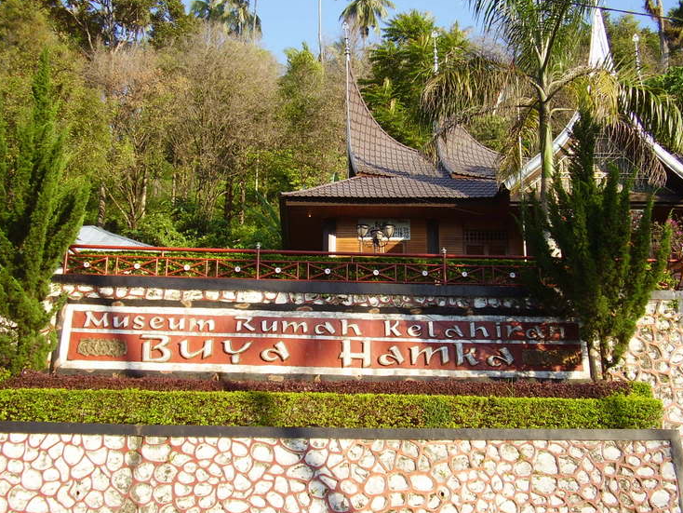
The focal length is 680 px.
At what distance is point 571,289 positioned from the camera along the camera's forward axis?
405 inches

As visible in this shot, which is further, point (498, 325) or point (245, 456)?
point (498, 325)

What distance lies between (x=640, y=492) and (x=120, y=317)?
315 inches

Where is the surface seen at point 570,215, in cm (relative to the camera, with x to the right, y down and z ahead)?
(352, -63, 1033)

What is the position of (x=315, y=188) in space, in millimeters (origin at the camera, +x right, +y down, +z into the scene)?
(-567, -1507, 15020)

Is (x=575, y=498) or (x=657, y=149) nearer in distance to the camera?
(x=575, y=498)

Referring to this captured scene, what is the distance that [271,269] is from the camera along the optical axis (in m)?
11.8

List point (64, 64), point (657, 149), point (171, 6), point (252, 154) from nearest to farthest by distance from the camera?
point (657, 149)
point (64, 64)
point (252, 154)
point (171, 6)

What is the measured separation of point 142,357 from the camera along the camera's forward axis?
412 inches

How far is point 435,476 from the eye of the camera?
882cm

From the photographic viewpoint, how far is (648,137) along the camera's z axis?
12.8 meters

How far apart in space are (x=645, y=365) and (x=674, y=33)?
116 ft

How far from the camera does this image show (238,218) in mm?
30038

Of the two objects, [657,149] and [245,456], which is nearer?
[245,456]

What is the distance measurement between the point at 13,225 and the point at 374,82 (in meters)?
24.7

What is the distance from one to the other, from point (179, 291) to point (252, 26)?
3624 centimetres

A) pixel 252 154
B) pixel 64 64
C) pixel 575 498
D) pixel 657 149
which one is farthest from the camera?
pixel 252 154

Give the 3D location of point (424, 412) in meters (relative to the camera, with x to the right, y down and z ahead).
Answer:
(1.13, 2.12, 9.15)

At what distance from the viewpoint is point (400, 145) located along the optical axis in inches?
749

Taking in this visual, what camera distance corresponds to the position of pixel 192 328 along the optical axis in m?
10.7

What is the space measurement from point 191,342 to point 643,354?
286 inches

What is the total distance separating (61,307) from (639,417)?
8545mm

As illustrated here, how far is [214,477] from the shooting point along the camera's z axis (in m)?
8.70
